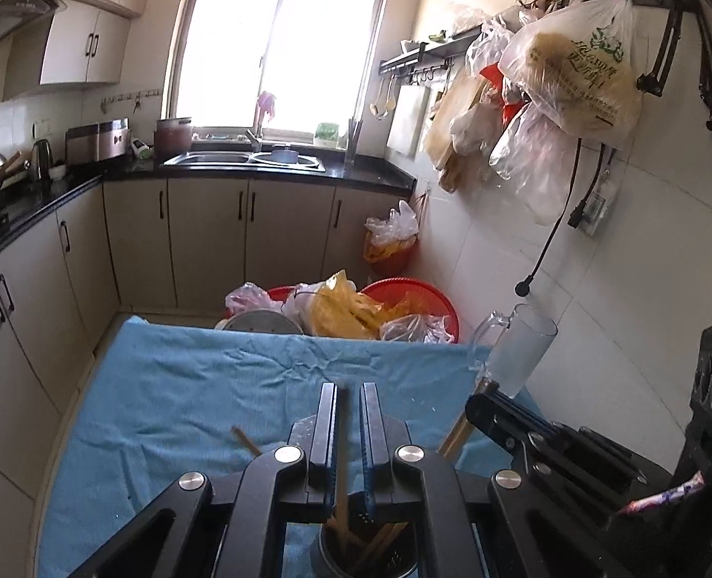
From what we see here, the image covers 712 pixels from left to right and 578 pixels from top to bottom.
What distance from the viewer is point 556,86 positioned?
1.161ft

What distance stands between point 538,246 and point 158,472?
31.69 inches

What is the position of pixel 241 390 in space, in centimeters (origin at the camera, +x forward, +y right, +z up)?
(38.3, -15.3, -13.3)

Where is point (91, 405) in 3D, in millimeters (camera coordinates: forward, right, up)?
(279, -346, -144)

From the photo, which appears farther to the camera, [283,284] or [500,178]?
[283,284]

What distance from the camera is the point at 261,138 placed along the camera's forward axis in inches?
62.02

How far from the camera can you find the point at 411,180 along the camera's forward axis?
4.444 feet

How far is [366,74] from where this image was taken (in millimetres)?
1480

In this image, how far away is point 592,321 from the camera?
1.559 feet

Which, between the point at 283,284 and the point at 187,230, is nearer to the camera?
the point at 187,230

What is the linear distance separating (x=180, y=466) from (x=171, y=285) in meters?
1.35

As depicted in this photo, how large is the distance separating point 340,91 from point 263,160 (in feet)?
2.33

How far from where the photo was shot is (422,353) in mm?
531

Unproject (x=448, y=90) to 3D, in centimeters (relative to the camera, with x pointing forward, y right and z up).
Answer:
(91.5, 32.6, 70.6)

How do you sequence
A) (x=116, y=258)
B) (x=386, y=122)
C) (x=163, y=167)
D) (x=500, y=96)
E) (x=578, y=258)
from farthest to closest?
(x=386, y=122), (x=116, y=258), (x=163, y=167), (x=500, y=96), (x=578, y=258)

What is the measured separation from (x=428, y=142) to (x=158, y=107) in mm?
1517

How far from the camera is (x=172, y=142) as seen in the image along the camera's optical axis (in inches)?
51.19

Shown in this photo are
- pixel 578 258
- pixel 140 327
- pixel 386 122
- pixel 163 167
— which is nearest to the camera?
pixel 140 327

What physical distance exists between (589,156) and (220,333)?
2.520 feet

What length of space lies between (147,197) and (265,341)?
1.13 meters

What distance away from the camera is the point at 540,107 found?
17.32 inches

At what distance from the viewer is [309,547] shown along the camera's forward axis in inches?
8.97
